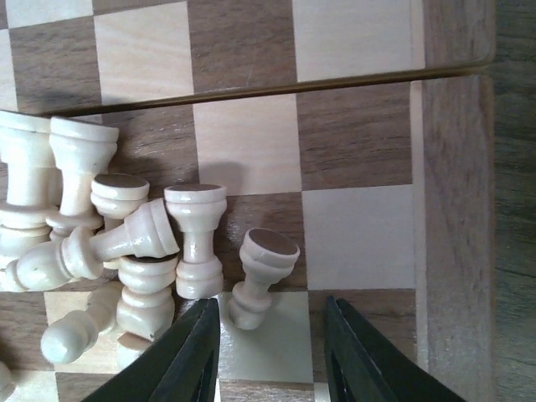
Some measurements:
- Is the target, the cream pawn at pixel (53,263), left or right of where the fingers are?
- Easy: left.
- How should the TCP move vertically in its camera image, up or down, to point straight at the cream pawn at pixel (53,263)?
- The gripper should go up.
